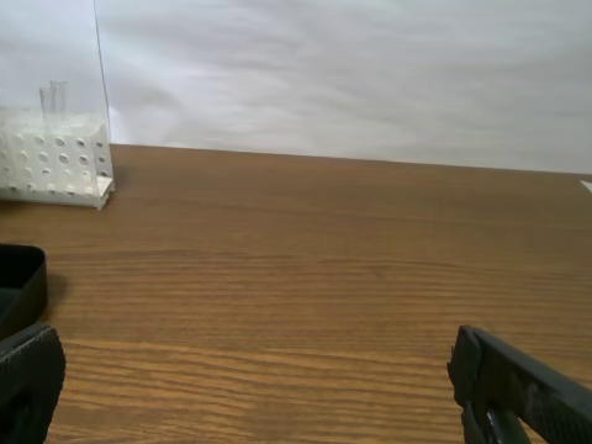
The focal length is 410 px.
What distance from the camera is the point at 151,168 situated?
1.802 ft

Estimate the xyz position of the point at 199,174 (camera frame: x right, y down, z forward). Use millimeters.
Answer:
(-135, -66, 551)

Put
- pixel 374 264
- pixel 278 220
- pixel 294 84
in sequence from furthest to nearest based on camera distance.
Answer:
pixel 294 84
pixel 278 220
pixel 374 264

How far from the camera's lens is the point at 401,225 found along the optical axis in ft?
1.64

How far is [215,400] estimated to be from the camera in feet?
0.88

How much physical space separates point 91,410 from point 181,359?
0.221ft

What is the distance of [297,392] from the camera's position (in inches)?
11.15

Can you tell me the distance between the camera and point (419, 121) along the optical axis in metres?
0.63

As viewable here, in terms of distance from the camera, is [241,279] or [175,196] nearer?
[241,279]

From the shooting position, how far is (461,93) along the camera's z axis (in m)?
0.62

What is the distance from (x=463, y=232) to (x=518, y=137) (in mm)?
261

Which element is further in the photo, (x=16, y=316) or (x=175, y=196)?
(x=175, y=196)

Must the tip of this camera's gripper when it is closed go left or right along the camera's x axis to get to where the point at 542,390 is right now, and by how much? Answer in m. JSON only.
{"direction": "right", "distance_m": 0.052}

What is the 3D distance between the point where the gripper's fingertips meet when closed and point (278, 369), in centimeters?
21.4

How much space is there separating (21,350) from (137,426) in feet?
0.65

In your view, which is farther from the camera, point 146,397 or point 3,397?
point 146,397

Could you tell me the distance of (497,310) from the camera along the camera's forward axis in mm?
389

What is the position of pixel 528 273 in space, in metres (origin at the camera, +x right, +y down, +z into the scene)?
(0.242, 0.054, 0.446)

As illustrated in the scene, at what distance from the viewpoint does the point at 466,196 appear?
58.6 centimetres

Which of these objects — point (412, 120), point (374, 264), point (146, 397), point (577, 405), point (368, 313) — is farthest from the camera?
point (412, 120)

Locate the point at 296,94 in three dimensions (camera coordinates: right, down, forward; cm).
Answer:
(0.0, -18.6, 59.4)

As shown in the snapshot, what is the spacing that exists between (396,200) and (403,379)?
0.949ft

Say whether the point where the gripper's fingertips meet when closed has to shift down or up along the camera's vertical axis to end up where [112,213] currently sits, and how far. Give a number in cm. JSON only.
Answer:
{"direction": "up", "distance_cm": 4.1}

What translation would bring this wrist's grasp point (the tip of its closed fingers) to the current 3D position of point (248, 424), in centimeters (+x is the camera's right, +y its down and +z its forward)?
(-2.1, 10.0, 15.8)

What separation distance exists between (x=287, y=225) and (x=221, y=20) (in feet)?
0.96

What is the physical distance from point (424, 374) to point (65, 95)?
58.3 cm

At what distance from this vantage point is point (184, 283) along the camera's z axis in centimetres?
36.1
